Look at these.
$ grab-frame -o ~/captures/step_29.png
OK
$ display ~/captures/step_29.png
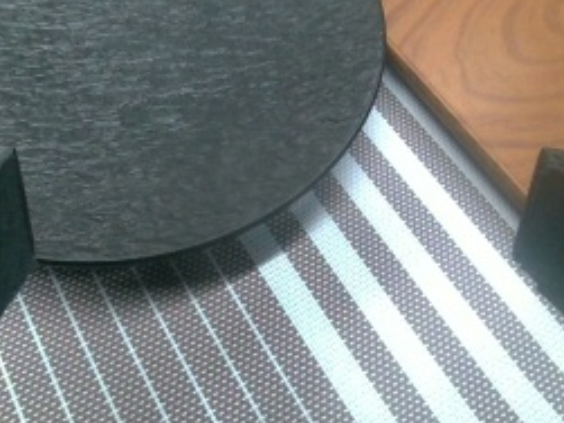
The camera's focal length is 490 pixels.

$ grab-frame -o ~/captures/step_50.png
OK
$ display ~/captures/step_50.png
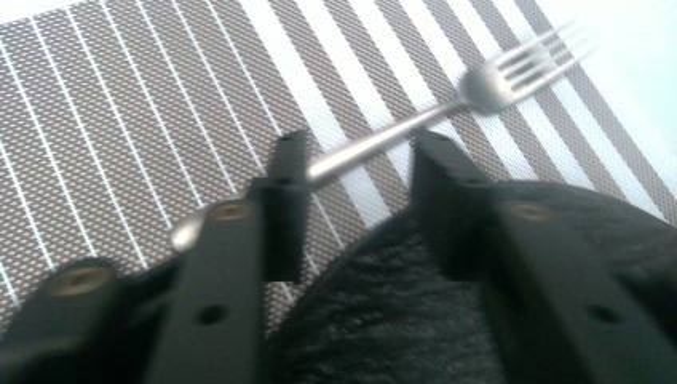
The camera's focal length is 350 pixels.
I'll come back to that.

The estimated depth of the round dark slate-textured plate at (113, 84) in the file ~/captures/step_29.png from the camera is 19 centimeters.
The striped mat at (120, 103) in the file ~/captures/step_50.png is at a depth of 13 centimeters.
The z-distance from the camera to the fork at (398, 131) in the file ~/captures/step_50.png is 14 centimeters.
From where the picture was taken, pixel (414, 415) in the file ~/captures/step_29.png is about 16 centimeters away.
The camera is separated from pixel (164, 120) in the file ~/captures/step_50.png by 13 centimeters.
